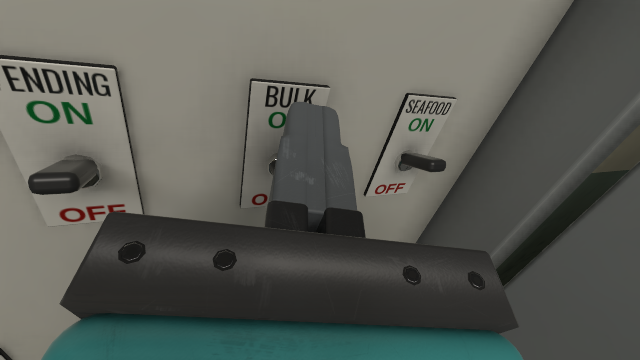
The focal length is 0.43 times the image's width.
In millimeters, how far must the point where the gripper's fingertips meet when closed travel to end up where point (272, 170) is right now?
32

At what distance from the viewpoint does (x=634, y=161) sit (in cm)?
55.4

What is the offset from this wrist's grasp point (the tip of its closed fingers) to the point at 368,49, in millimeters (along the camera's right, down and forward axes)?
(30, -45, 12)

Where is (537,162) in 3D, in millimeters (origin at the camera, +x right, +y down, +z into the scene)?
(146, -12, 193)

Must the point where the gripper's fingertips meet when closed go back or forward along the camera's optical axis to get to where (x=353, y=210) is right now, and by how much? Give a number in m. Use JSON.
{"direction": "back", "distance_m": 0.046}

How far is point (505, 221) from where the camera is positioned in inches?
8.44

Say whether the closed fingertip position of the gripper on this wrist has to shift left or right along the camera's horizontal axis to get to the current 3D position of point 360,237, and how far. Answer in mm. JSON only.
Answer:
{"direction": "right", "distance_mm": 17}

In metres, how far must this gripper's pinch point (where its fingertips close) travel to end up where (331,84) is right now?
0.036

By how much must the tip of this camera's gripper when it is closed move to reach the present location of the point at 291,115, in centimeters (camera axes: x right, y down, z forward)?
(-0.4, -0.5, -2.2)

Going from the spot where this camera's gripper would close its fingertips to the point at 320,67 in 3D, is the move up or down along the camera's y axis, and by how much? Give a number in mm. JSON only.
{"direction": "up", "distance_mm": 35}

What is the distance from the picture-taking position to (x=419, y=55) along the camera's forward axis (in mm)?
154

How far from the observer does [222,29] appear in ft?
0.373

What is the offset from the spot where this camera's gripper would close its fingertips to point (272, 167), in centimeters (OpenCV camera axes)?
(-1.9, 1.2, 2.3)

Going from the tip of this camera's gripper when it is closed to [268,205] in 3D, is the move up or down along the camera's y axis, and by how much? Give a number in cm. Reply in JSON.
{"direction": "down", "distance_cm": 2.6}

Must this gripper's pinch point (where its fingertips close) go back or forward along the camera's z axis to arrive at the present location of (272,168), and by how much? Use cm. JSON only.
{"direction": "forward", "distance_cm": 2.2}

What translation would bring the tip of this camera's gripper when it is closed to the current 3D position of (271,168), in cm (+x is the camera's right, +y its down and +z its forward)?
(-1.9, 1.3, 2.4)

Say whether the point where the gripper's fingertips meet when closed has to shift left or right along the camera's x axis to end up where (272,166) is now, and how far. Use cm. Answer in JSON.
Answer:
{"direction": "left", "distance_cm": 1.9}
